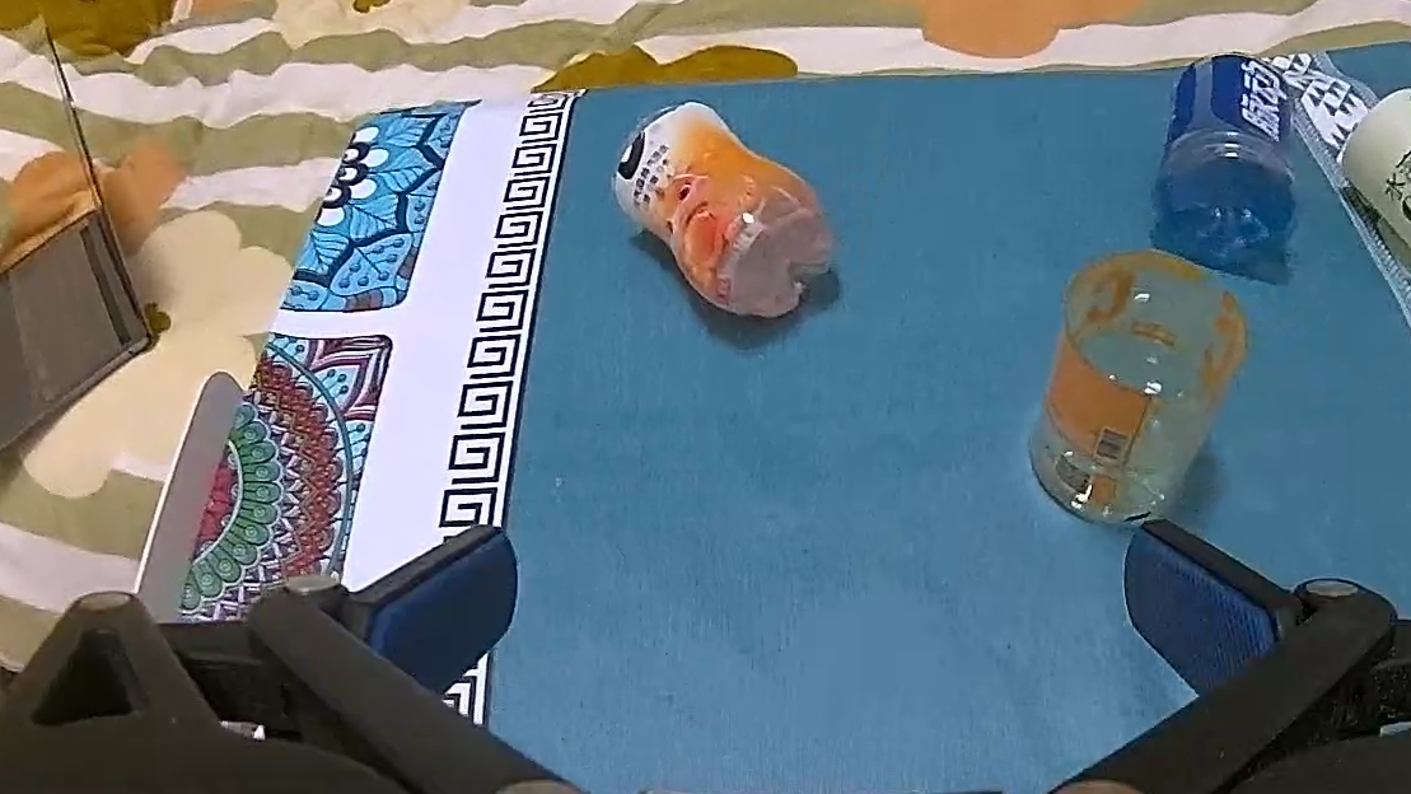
Query: After a left-right flip of the picture, where would the blue cup at (x=1228, y=168) sit relative to the dark tablet: right or left?
Result: left
Query: Which direction should the orange cup at (x=732, y=225) be nudged, left or right, to bring it sideways toward the dark tablet in the picture?
Result: left
Query: Sorting objects by depth in ascending order, with depth measured from the camera, which comes first, the orange cup at (x=732, y=225) or the dark tablet?
Result: the orange cup
Query: With x increasing toward the image's left edge, which of the blue cup at (x=1228, y=168) or the orange cup at (x=732, y=225) has the smaller x?
Result: the blue cup
Query: Which of the blue cup at (x=1228, y=168) or the dark tablet would a ball rolled straight from the camera at constant speed hit first, if aimed at each in turn?
Result: the blue cup
